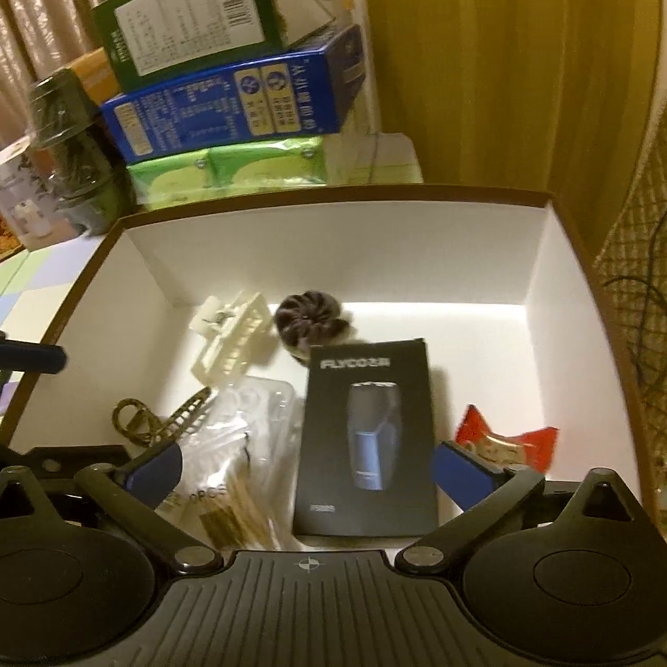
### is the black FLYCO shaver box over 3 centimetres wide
yes

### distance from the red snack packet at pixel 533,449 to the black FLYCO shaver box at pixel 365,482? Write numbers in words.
ten centimetres

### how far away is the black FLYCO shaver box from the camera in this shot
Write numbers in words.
nineteen centimetres

